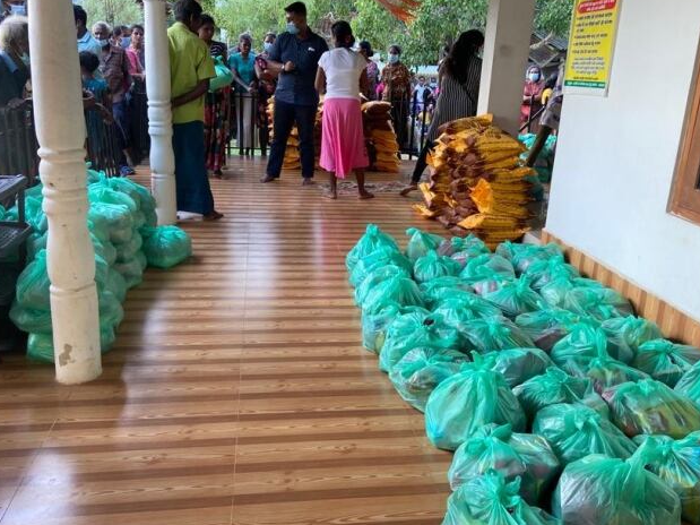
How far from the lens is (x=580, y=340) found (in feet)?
9.80

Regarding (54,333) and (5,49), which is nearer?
(54,333)

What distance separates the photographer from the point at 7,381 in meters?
2.87

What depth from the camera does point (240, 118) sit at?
30.8 ft

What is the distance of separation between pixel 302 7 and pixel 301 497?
5.29m

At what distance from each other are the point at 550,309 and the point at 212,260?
2.39m

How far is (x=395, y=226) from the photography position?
19.1 ft

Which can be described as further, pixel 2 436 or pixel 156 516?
pixel 2 436

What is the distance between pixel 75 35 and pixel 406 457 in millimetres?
2113

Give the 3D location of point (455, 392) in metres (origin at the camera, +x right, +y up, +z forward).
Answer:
(0.40, -0.49, 2.49)

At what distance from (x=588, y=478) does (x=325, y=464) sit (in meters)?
0.92

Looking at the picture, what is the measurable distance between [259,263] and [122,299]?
1.12 meters

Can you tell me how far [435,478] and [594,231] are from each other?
2388 mm

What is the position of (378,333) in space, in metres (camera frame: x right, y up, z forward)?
(0.14, -0.35, 3.28)

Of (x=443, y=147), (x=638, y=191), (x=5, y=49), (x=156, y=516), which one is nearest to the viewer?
(x=156, y=516)

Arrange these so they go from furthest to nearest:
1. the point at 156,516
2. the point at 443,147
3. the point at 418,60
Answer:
the point at 418,60 → the point at 443,147 → the point at 156,516

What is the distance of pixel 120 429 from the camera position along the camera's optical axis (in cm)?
256

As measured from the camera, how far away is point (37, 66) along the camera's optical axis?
256cm

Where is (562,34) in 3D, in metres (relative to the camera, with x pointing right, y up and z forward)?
(5.52, 5.91, 16.85)

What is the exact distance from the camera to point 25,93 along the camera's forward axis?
4806mm

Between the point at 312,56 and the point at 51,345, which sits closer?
the point at 51,345

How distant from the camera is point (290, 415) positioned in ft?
8.91

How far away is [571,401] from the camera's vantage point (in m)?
2.50
